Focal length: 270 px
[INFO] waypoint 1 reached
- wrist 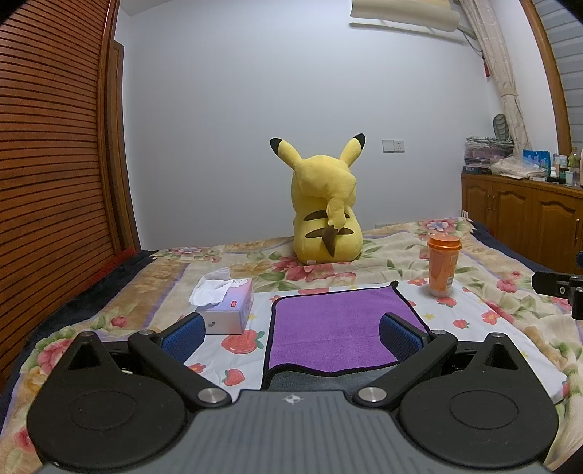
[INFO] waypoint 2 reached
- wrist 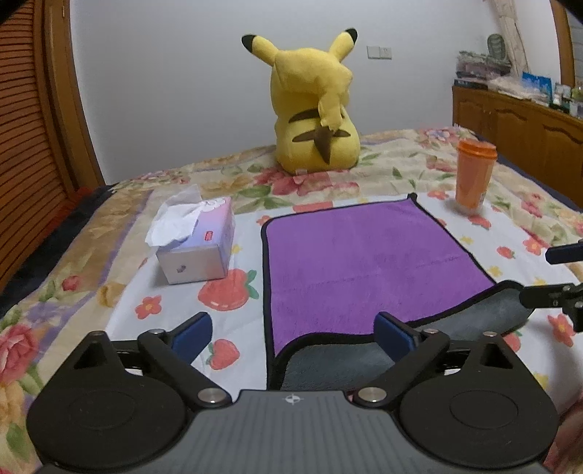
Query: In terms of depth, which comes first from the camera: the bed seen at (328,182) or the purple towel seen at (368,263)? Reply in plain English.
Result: Should be the purple towel.
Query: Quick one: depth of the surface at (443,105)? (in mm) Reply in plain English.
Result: Roughly 1532 millimetres.
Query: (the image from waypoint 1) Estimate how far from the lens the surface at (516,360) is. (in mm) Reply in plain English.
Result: I'd estimate 63 millimetres.
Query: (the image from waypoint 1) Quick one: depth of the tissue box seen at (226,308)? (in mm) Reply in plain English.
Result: The tissue box seen at (226,308) sits about 488 millimetres away.
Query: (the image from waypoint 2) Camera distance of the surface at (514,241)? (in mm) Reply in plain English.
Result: Depth: 351 millimetres.
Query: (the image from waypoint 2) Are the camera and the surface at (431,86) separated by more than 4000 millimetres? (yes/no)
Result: No.
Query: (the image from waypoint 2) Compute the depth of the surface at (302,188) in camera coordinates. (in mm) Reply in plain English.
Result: Roughly 619 millimetres from the viewpoint.
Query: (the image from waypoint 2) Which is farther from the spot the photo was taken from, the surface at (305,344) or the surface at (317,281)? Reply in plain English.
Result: It would be the surface at (317,281).
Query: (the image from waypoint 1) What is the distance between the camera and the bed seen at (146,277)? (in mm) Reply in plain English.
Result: I'd estimate 773 millimetres.
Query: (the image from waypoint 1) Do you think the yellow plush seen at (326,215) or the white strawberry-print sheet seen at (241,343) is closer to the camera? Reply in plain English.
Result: The white strawberry-print sheet, by the look of it.
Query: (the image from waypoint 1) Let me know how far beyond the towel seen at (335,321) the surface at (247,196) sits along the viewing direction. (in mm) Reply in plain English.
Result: Estimated 1312 millimetres.
